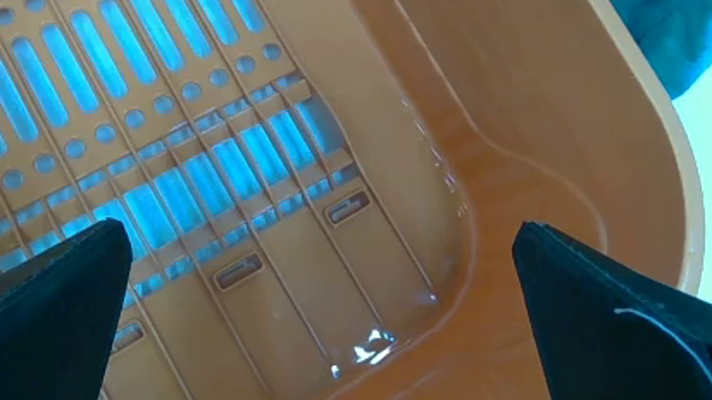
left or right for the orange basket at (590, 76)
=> Right, judging by the image.
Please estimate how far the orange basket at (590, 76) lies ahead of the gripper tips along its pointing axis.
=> 0.095 meters more.
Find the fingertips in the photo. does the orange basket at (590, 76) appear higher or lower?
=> The orange basket at (590, 76) is higher in the photo.
